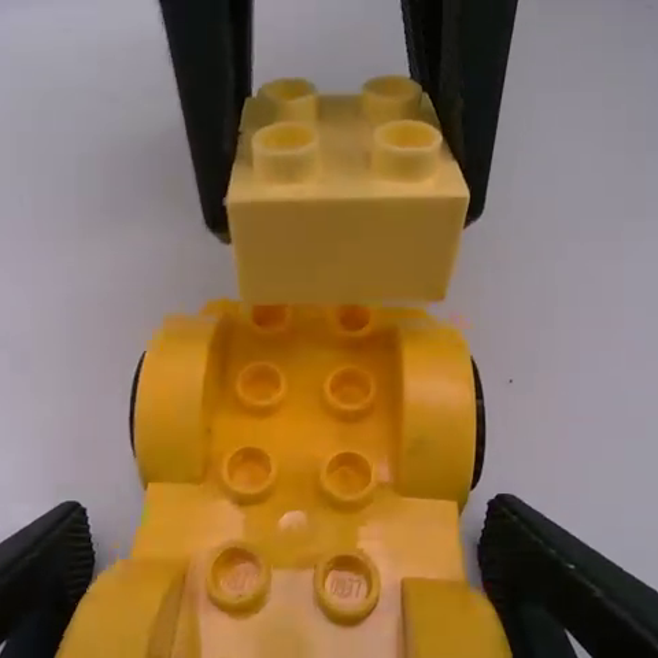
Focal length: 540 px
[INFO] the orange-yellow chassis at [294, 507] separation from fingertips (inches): 0.4
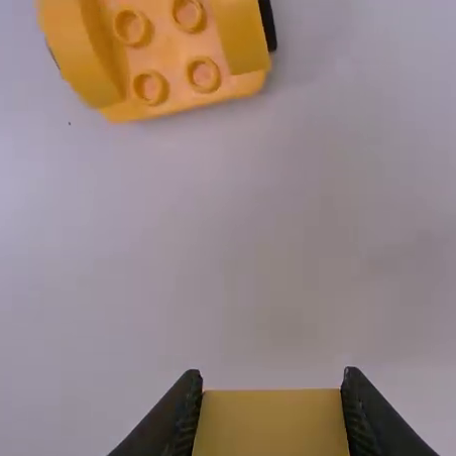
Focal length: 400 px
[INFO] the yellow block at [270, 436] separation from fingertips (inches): 0.5
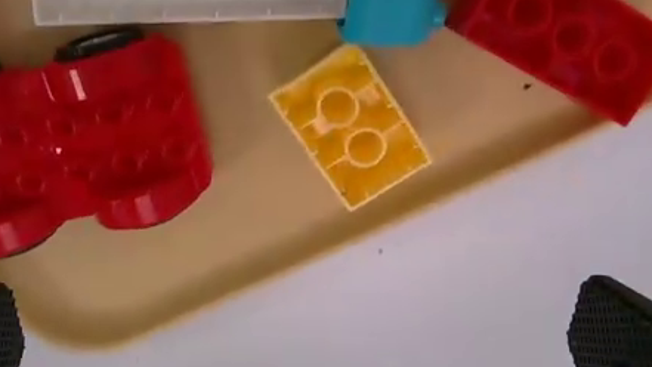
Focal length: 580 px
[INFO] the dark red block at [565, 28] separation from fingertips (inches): 5.1
